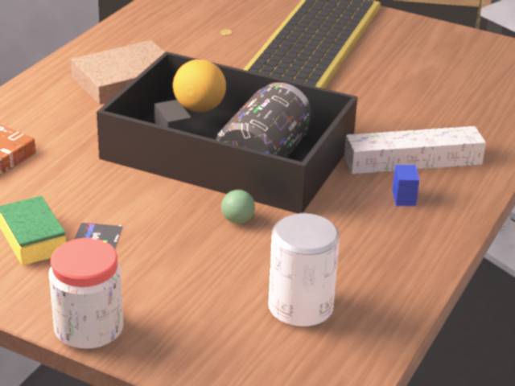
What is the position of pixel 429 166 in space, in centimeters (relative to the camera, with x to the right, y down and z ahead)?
(23.7, -3.7, 153.7)

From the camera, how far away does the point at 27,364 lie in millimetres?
2469

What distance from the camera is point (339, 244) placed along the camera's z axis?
1387 mm

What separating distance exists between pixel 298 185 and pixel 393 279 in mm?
178

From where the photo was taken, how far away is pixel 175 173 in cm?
148.9

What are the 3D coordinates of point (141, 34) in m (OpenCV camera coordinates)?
(-0.194, -0.265, 1.857)

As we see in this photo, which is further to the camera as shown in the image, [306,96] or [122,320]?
[306,96]

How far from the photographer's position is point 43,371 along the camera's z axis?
2500 mm

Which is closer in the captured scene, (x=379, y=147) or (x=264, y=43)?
(x=379, y=147)

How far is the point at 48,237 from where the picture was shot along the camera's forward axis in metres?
1.326

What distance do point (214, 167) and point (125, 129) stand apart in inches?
5.27

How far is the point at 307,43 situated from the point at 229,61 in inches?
5.31

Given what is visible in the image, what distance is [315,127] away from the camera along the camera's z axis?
5.237ft

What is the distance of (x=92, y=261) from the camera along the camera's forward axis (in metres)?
1.177

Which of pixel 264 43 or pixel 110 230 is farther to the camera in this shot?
pixel 264 43

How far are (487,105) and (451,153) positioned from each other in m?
0.197

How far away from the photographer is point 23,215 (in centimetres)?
135.7
